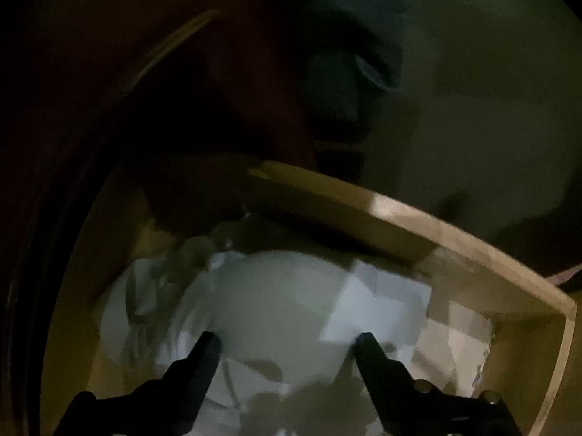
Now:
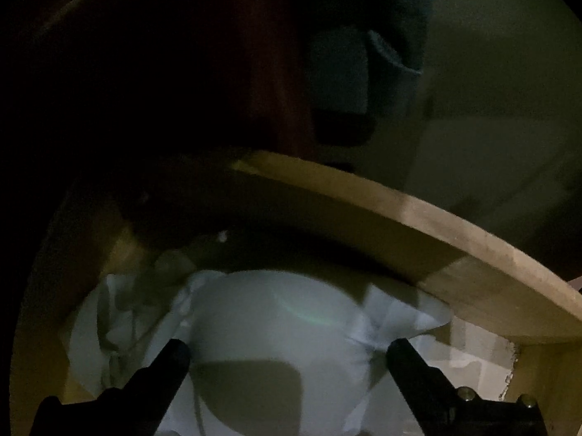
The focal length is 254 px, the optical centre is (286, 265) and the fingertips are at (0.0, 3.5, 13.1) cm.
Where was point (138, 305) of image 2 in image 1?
[167, 283]
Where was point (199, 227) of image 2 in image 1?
[219, 217]
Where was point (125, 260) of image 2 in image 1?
[151, 244]
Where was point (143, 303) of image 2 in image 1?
[171, 282]
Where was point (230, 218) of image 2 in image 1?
[246, 207]
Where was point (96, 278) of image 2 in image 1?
[125, 262]
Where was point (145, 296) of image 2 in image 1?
[173, 276]
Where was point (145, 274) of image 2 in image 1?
[172, 256]
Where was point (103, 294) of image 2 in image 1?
[131, 277]
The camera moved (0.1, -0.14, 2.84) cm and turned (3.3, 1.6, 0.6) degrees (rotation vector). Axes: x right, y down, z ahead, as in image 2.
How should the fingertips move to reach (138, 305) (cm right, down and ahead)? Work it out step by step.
Same point in image 1: (167, 283)
Lens distortion: too large to triangulate
Depth ≈ 13.9 cm
Right of the camera ≈ -9.3 cm
Down from the camera ≈ 2.5 cm
From the fingertips = (right, down, depth) − fingertips = (-9.3, 2.5, 13.9) − (0.0, 3.5, 13.1) = (-9.3, -1.0, 0.8) cm
Would closing now pinch that exact spot? no
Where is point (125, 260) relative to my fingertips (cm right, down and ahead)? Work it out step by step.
Same point in image 1: (151, 244)
Lens distortion: too large to triangulate
Depth ≈ 16.0 cm
Right of the camera ≈ -11.9 cm
Down from the camera ≈ -0.4 cm
From the fingertips = (right, down, depth) − fingertips = (-11.9, -0.4, 16.0) − (0.0, 3.5, 13.1) = (-11.9, -3.9, 2.9) cm
Would closing now pinch that exact spot? no
